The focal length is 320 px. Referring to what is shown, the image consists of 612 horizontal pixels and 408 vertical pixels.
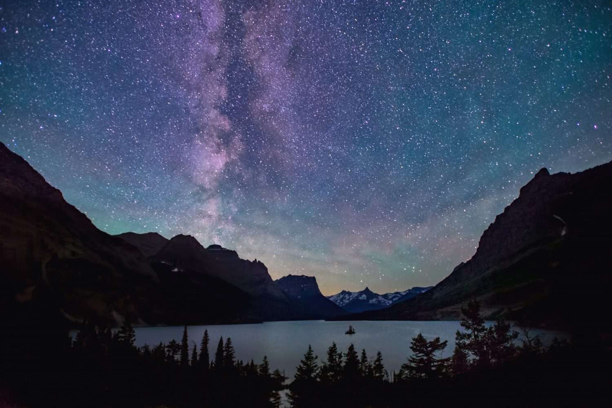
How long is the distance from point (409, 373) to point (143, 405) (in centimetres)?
5112

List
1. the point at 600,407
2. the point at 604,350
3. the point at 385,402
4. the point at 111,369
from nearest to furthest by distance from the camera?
the point at 600,407
the point at 604,350
the point at 385,402
the point at 111,369

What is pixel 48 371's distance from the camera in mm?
69875

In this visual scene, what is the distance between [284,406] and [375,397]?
27011mm

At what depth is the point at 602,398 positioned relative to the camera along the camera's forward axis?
20.0 m

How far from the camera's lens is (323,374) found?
60938 mm

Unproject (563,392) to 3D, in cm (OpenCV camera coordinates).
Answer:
(1760, 1291, 2202)

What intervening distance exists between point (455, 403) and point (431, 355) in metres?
26.8

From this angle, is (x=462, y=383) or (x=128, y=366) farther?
(x=128, y=366)

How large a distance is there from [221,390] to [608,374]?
2919 inches

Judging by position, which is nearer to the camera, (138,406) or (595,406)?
(595,406)

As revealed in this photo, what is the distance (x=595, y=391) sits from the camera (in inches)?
841

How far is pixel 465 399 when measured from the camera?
26609 millimetres

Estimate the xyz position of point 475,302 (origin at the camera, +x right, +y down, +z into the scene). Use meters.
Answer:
(24.90, 14.44, 47.16)

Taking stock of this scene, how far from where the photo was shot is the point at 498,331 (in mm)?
45188

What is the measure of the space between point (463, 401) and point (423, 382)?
1944cm

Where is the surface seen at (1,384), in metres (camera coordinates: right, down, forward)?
(-53.23, 31.67, 56.31)

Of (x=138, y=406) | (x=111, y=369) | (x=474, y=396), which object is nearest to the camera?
(x=474, y=396)

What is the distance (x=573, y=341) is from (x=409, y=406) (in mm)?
32008

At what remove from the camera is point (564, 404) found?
2009cm

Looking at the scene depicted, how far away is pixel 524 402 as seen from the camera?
21.5m

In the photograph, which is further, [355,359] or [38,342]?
[38,342]

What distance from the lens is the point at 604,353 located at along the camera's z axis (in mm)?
29938
